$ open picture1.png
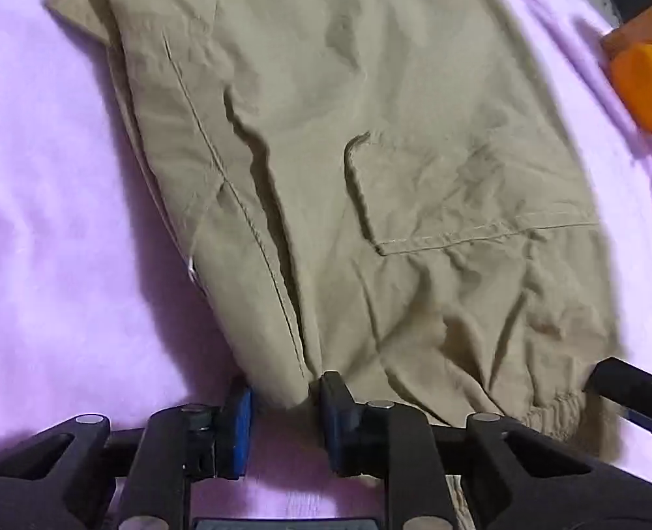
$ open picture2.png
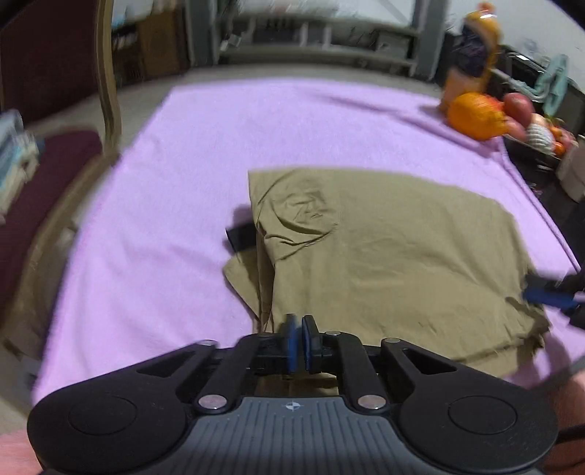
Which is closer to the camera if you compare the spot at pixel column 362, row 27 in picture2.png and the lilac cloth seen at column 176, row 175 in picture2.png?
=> the lilac cloth seen at column 176, row 175 in picture2.png
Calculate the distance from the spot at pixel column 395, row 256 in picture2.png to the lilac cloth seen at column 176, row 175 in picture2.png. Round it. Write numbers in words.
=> twenty-four centimetres
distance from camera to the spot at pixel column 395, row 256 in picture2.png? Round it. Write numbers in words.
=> seventeen centimetres
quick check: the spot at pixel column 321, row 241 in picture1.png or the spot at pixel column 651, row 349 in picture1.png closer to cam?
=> the spot at pixel column 321, row 241 in picture1.png
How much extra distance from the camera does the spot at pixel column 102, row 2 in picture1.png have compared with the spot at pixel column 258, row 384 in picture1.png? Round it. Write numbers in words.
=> three centimetres
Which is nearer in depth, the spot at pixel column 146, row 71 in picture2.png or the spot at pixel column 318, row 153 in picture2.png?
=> the spot at pixel column 318, row 153 in picture2.png
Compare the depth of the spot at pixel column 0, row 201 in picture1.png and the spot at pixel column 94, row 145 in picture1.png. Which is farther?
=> the spot at pixel column 94, row 145 in picture1.png
